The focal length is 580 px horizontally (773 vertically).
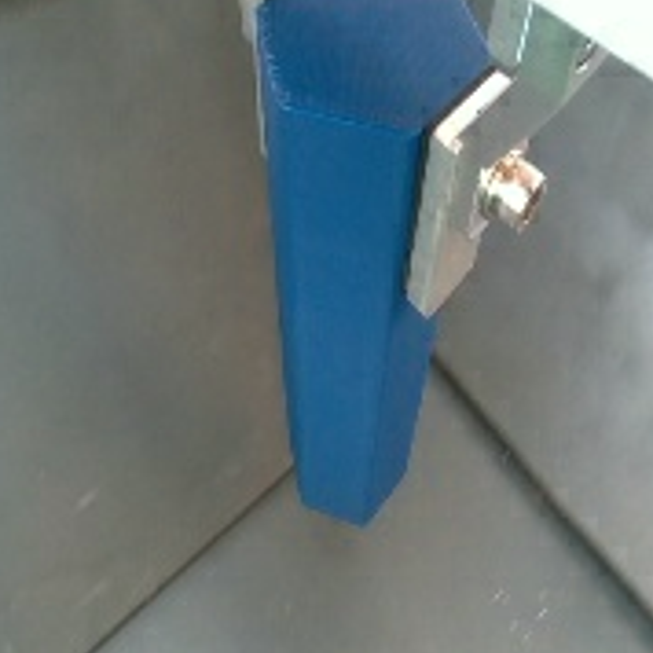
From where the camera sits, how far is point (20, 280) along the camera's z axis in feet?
0.800

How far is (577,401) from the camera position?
0.323 metres

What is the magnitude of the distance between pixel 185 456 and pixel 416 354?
0.530 ft

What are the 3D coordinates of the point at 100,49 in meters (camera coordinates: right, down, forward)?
(-0.101, -0.093, 0.254)

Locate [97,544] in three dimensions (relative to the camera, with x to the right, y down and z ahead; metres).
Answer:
(-0.108, 0.077, 0.268)

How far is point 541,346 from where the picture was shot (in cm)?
33.5

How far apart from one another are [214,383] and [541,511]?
0.640 ft

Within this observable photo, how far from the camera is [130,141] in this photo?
0.264 metres

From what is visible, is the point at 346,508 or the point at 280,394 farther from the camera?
the point at 280,394

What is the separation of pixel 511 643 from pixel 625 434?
104 mm

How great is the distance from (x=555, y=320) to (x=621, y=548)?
0.323 ft

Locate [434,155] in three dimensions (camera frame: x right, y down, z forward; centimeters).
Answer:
(2.0, -2.4, 10.7)

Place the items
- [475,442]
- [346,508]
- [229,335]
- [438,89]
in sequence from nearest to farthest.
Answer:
[438,89] → [346,508] → [229,335] → [475,442]

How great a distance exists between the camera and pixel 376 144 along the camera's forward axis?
11.1 cm

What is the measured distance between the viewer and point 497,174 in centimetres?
10.8

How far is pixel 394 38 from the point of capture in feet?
0.395

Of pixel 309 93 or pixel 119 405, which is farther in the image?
pixel 119 405

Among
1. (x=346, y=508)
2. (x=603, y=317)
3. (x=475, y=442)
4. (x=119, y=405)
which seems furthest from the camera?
(x=475, y=442)

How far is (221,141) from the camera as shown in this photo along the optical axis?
28.8cm

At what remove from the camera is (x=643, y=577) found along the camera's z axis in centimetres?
30.3

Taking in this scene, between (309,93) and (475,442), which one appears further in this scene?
(475,442)

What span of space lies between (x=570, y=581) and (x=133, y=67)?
301 millimetres

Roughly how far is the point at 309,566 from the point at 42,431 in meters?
0.143
